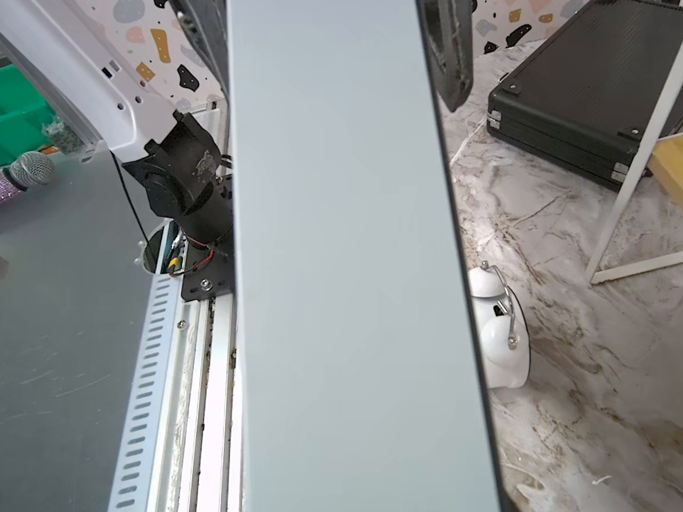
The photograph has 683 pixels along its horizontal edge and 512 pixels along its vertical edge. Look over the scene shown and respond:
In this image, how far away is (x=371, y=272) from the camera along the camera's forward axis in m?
0.069

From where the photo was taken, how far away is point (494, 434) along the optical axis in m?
0.060

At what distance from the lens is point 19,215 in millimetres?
702

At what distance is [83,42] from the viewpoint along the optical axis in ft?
1.229

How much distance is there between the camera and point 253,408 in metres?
0.066

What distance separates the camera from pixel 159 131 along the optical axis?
430 mm

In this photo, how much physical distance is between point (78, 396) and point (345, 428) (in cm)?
51.2

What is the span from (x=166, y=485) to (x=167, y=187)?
281 millimetres

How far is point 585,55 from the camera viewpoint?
50.9cm

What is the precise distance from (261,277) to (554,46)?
24.61 inches

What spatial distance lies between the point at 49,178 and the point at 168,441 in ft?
1.740

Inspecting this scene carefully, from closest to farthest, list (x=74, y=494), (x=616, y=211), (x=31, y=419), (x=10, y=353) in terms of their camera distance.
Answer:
(x=616, y=211) → (x=74, y=494) → (x=31, y=419) → (x=10, y=353)

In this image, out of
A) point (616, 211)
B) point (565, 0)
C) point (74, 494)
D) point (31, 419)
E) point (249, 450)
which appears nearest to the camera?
point (249, 450)

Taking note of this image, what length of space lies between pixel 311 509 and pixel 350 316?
1.15 inches

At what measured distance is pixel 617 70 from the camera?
1.564 ft

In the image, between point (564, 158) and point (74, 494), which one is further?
point (564, 158)

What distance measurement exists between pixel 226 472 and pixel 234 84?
0.380 meters

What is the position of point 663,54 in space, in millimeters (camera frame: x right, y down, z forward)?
(414, -241, 472)

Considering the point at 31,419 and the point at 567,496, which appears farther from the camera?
the point at 31,419

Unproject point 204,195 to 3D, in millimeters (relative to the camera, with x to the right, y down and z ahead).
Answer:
(-158, -65, 499)

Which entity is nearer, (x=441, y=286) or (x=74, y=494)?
(x=441, y=286)

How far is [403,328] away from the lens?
0.065 m

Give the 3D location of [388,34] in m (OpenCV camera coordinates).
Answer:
(0.010, -0.041, 0.082)
